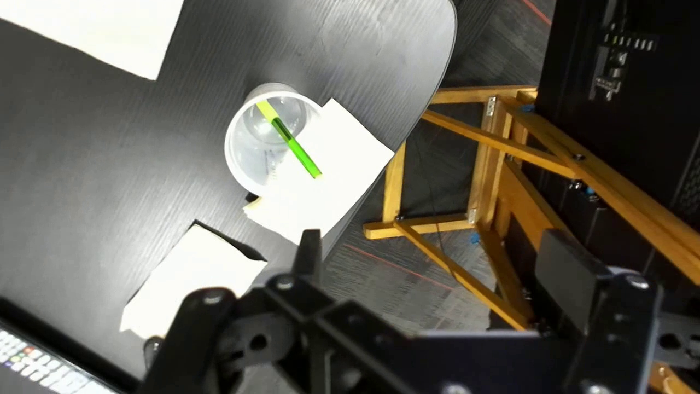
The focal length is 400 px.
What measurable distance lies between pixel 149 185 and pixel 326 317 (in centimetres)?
40.7

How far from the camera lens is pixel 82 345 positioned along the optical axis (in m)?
0.505

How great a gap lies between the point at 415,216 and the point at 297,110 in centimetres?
127.5

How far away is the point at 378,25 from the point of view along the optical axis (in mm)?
414

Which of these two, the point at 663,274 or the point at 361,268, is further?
the point at 361,268

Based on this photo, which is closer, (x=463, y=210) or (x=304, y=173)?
(x=304, y=173)

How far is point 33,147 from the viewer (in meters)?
0.393

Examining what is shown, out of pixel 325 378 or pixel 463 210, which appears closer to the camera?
pixel 325 378

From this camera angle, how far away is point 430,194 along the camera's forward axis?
1621mm

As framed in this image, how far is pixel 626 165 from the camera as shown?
796 mm

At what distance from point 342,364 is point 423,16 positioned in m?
0.406

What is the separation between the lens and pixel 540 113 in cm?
120.6

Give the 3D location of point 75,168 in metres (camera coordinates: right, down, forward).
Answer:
(-0.284, -0.030, 0.410)

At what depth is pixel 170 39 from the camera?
0.378 meters

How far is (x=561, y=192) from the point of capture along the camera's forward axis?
1.075 meters

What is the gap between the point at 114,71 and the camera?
38.0 cm

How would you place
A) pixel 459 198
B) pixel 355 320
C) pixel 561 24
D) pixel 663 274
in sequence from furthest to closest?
pixel 459 198
pixel 561 24
pixel 663 274
pixel 355 320

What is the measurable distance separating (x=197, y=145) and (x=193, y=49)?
0.098 metres

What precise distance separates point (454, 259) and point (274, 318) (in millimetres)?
1740

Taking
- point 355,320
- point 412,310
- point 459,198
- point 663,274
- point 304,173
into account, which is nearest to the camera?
point 355,320

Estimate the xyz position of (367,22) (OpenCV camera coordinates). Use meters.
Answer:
(0.014, -0.179, 0.410)

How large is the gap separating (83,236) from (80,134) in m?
0.119

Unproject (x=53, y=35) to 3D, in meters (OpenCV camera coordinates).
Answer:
(-0.265, -0.144, 0.355)
